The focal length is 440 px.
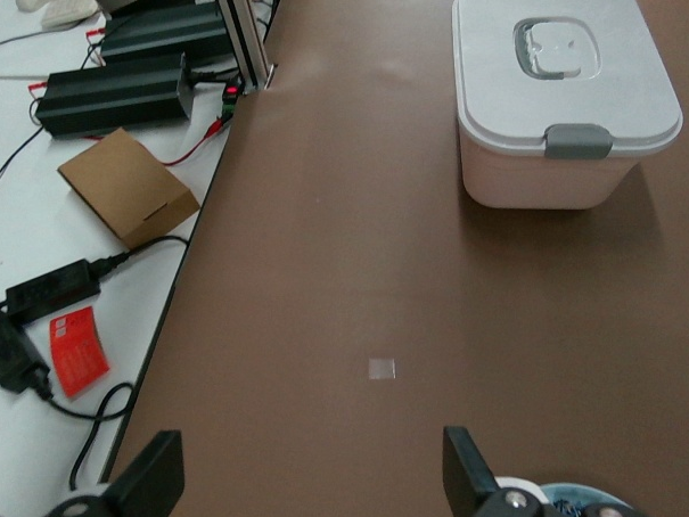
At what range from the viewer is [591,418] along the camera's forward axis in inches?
18.13

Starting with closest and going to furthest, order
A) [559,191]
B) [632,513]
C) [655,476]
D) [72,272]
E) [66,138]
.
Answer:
[632,513], [655,476], [559,191], [72,272], [66,138]

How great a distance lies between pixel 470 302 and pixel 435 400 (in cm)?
13.0

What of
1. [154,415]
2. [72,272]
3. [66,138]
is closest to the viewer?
[154,415]

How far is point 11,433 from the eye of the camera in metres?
0.50

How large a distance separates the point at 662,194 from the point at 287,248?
0.52 meters

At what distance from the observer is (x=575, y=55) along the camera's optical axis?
1.741 ft

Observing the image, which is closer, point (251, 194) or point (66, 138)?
point (251, 194)

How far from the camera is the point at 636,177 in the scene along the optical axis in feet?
2.03

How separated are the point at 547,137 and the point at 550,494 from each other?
1.171 feet

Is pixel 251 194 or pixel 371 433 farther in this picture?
pixel 251 194

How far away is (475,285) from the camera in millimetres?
554

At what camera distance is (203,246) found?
2.051 feet

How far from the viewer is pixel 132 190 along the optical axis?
2.065 ft

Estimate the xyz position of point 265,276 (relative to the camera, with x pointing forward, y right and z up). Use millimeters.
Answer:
(590, -105, -24)

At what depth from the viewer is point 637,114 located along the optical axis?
47.0cm

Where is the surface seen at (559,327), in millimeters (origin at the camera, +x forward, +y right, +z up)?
(516, 253, -81)

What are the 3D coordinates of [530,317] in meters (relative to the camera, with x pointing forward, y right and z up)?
(0.526, 0.222, -0.070)

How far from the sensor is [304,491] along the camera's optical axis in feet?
1.47

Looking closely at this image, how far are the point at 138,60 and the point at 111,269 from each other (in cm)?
39.5

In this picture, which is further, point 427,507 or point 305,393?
point 305,393

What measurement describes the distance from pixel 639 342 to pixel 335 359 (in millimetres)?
349

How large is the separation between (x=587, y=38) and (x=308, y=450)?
0.59 m
